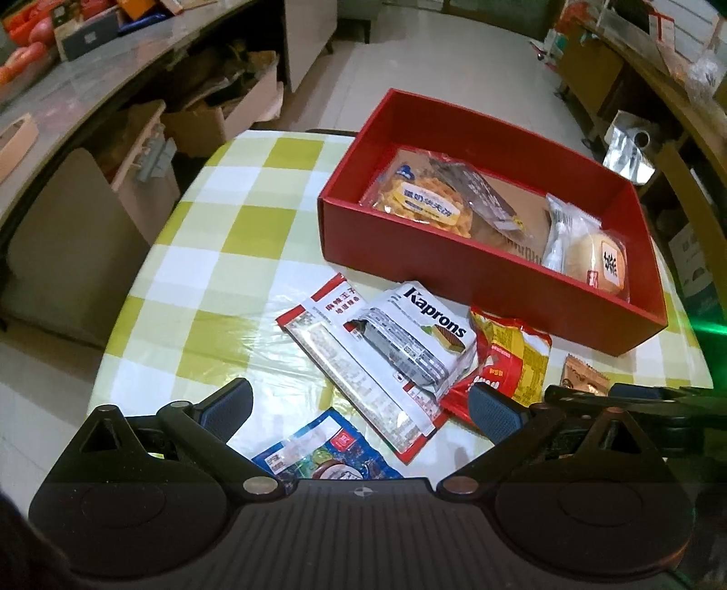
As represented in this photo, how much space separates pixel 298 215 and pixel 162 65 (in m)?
0.232

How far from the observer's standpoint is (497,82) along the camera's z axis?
100.3cm

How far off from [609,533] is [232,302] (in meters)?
0.259

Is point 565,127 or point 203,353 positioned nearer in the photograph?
point 203,353

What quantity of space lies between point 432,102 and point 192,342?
0.308m

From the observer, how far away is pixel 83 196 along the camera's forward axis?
0.617ft

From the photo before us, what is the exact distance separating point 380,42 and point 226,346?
4.718 feet

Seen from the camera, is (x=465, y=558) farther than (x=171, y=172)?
No

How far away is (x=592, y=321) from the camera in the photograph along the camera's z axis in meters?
0.215

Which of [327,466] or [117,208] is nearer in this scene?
[327,466]

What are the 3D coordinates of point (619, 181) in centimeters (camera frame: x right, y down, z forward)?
(27.7, -13.6, 26.9)

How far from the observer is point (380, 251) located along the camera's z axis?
23.4cm

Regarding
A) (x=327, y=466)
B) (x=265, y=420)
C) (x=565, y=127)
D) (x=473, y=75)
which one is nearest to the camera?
(x=327, y=466)

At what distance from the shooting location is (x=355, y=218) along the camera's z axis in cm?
21.4

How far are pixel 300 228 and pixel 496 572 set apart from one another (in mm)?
279

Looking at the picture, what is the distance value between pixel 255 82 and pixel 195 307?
50.5cm

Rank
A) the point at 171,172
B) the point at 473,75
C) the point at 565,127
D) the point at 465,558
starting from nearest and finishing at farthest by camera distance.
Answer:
the point at 465,558, the point at 171,172, the point at 565,127, the point at 473,75

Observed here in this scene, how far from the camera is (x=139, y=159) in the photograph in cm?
29.3

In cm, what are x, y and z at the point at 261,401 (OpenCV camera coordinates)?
(-6.9, 6.4, 21.7)

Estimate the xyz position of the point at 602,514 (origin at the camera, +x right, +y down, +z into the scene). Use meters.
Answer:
(0.044, 0.038, 0.042)

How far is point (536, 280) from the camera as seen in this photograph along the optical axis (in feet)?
0.665

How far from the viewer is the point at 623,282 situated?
219 millimetres

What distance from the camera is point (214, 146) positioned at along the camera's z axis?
18.66 inches
